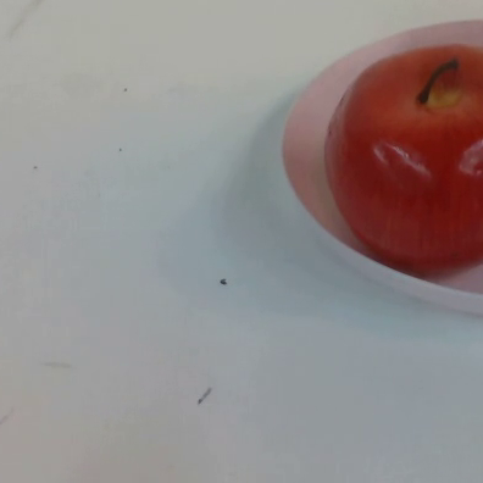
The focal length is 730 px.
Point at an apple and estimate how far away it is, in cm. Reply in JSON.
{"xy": [439, 142], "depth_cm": 22.6}
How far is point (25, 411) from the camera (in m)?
0.262
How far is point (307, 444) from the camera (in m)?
0.239
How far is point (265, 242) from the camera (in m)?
0.308
